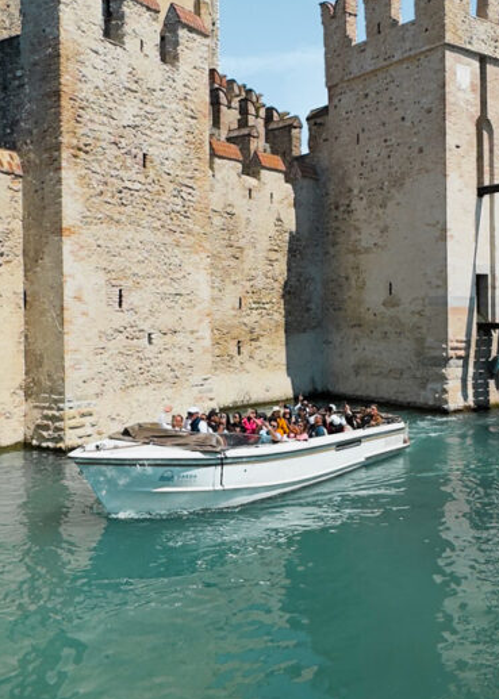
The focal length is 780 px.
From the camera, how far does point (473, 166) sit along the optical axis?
20059 millimetres

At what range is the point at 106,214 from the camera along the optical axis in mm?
15248

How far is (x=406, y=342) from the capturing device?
68.2ft

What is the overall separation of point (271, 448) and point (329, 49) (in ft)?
48.4

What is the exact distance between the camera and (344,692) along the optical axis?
20.2ft

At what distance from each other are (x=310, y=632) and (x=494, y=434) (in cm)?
1108

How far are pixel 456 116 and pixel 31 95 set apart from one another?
10.5 meters

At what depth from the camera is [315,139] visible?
23550mm

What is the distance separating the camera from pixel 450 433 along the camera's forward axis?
1750 cm

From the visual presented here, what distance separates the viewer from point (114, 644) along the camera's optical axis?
7.12 metres

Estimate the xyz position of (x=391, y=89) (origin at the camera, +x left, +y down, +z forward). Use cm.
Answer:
(-378, -692, 2080)

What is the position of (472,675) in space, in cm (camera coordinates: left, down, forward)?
(-183, 268, 642)

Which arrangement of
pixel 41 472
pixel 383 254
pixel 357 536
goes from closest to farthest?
pixel 357 536 < pixel 41 472 < pixel 383 254

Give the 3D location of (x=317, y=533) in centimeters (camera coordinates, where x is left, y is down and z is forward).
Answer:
(-92, 249, 1059)

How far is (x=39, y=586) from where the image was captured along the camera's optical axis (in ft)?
27.7

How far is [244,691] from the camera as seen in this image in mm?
6229

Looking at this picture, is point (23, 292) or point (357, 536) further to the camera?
point (23, 292)

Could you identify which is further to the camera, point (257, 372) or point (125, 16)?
point (257, 372)

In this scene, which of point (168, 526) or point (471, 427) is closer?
point (168, 526)

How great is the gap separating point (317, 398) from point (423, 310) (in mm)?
4558

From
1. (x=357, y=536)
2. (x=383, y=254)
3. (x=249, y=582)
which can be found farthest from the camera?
(x=383, y=254)

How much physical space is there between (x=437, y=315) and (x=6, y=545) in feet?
43.2

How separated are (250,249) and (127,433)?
10.3 metres
